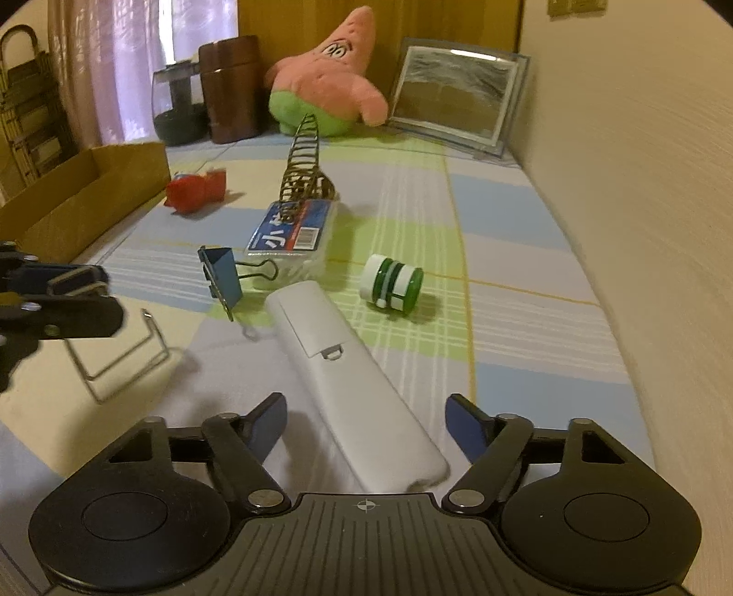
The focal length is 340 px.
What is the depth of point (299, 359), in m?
0.178
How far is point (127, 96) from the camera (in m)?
1.186
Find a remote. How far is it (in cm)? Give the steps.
Pixel: (348, 372)
Edges: (320, 413), (382, 370)
Apparent span = √((382 − 320)² + (413 − 370)²) = 75 px
Physical span ≈ 3.8 cm
Depth = focal length × physical span / apparent span = 340 × 3.8 / 75 = 17.2 cm
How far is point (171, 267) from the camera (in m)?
0.255
